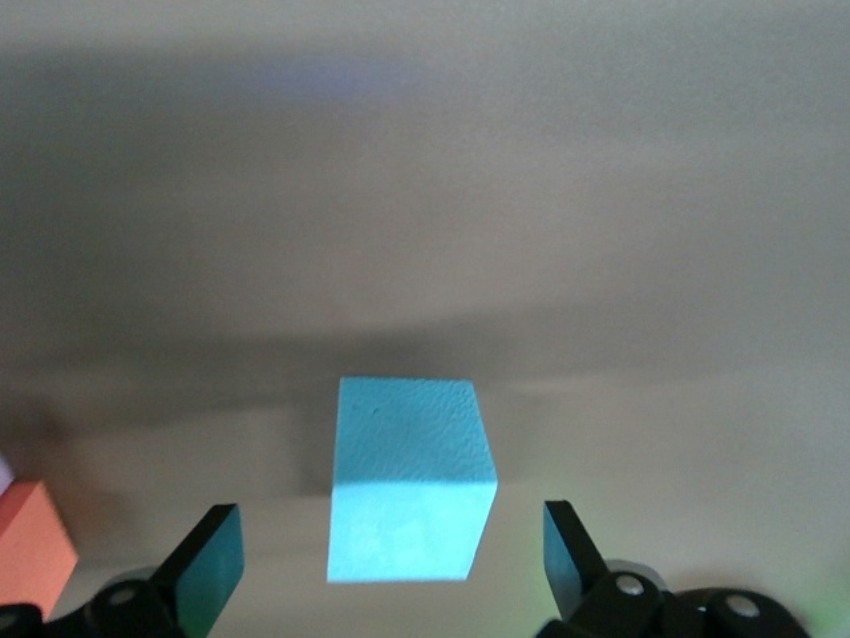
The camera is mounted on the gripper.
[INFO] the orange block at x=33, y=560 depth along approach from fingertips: 65 millimeters
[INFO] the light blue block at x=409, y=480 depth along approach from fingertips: 13 millimeters
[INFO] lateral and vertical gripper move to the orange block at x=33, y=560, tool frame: 169 millimeters to the left, 58 millimeters down
